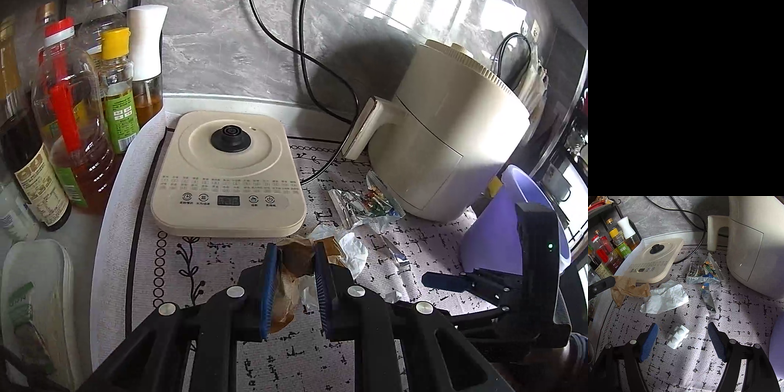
Estimate depth: the torn silver foil packet seen at <703, 271>.

About 0.186m

Distance between point <747, 264> and the torn foil strip seen at <708, 299> please

About 0.107m

Is the crumpled white paper seen at <666, 298> more remote from the camera than point <741, 259>?

Yep

